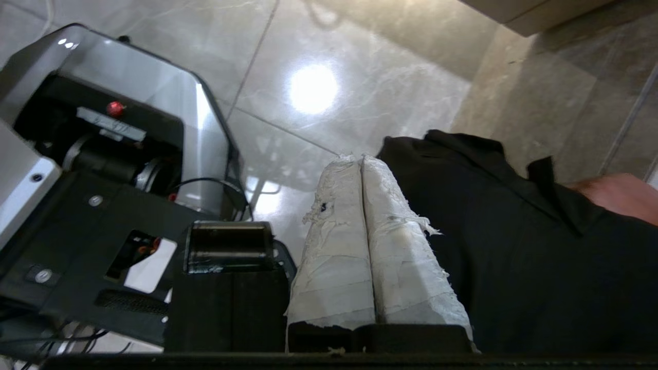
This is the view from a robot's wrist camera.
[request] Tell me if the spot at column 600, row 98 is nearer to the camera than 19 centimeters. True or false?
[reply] False
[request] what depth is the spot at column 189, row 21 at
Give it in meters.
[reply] The spot at column 189, row 21 sits about 0.847 meters away.
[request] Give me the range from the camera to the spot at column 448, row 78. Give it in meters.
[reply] Roughly 0.915 meters.
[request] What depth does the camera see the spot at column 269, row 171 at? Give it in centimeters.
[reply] The spot at column 269, row 171 sits about 91.0 centimeters away.
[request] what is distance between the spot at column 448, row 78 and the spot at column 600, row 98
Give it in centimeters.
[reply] Just about 48.2 centimeters.
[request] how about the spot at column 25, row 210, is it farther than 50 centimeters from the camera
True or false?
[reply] False
